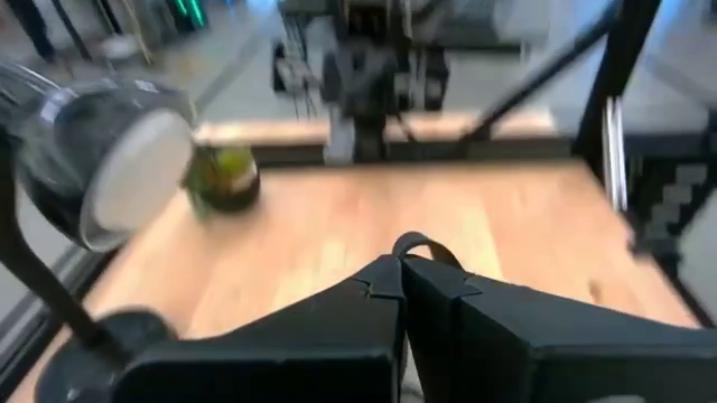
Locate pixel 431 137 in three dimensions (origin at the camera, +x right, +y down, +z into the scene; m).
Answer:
(0.132, -0.128, 0.680)

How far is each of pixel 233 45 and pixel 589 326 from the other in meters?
4.500

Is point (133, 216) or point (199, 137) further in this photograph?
point (199, 137)

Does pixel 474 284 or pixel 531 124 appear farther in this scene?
pixel 531 124

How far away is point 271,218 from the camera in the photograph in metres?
0.559

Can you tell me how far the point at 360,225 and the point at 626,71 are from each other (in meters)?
0.438

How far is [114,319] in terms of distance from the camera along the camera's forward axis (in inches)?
15.93

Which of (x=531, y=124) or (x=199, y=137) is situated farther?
(x=199, y=137)

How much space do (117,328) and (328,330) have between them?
450 millimetres

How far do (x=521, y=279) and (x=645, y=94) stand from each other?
2.724m

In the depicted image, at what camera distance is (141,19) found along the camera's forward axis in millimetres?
3820

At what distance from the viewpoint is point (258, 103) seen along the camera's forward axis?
276.0 centimetres

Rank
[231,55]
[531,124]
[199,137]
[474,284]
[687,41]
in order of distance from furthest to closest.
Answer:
[231,55] > [687,41] > [199,137] > [531,124] > [474,284]

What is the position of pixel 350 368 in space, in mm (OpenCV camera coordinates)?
(-1, 18, 39)

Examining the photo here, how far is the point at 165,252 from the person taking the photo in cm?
52.1

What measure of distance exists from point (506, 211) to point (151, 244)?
52.8 centimetres

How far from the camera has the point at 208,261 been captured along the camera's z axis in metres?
0.501

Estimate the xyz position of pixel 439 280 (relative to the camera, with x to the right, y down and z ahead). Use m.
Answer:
(0.017, 0.017, 0.080)

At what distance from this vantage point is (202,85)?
3144mm

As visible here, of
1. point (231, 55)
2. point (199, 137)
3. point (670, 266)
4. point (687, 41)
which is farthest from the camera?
point (231, 55)

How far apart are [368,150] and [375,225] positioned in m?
0.158

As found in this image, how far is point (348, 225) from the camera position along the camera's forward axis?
1.757 ft

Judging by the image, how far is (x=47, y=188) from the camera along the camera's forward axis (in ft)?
0.771
